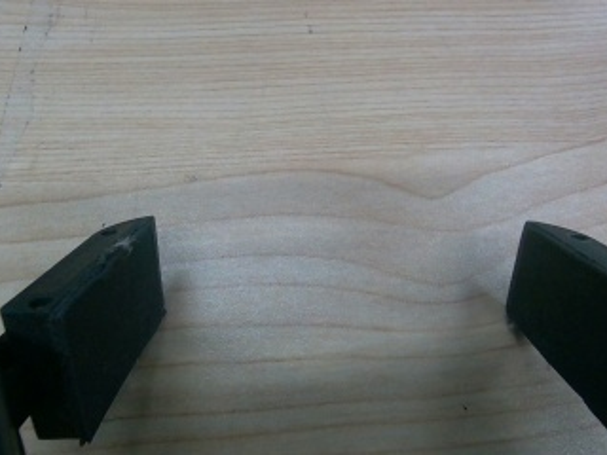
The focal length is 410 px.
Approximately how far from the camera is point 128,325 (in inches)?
2.78

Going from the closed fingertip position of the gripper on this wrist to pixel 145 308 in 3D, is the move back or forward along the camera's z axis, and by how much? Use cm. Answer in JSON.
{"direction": "back", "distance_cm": 3.6}

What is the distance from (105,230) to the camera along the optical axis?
8.0cm

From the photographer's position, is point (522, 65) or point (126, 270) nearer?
point (126, 270)

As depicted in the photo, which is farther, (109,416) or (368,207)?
(368,207)

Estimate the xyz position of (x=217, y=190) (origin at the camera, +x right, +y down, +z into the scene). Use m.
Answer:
(-0.024, -0.010, 0.114)

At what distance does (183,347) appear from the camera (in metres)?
0.10

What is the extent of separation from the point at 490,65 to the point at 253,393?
0.409 feet

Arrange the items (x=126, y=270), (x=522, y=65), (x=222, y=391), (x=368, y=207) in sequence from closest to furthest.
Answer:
(x=126, y=270) < (x=222, y=391) < (x=368, y=207) < (x=522, y=65)

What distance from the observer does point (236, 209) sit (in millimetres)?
111

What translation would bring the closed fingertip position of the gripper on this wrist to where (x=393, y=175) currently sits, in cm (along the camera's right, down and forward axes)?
(1.7, -2.1, 0.4)

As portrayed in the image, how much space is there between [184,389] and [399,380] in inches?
1.91

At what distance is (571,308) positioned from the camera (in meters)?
0.07

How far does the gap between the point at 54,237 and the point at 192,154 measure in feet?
0.14

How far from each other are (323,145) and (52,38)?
102 mm

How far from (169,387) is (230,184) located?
0.177 ft

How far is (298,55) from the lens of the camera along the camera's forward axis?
0.14 metres

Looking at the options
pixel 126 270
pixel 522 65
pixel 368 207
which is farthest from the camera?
pixel 522 65

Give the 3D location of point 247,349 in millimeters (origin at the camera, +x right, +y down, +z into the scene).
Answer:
(-13, 29, 96)

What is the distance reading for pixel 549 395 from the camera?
93 mm

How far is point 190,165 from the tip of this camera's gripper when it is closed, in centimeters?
4.8

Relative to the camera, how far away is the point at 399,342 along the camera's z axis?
9.7 centimetres

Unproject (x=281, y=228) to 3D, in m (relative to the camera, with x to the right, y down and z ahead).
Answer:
(-0.006, 0.000, 0.109)

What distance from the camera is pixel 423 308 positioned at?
0.330ft

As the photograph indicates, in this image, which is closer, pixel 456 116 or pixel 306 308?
pixel 306 308

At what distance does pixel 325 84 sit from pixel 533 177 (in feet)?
0.22

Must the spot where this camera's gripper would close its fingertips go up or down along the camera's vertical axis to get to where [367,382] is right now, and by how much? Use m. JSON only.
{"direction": "down", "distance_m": 0.029}
